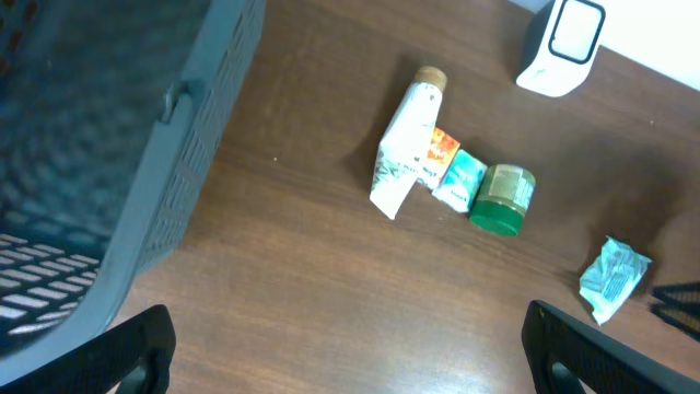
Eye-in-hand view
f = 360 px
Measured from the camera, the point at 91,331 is 174 mm away.
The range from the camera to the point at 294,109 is 485 mm.
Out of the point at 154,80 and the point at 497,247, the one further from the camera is the point at 497,247.
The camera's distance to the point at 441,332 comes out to 489 mm.
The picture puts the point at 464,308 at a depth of 500 mm.
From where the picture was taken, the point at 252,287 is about 445 mm away.
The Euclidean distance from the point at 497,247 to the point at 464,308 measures 101 mm.
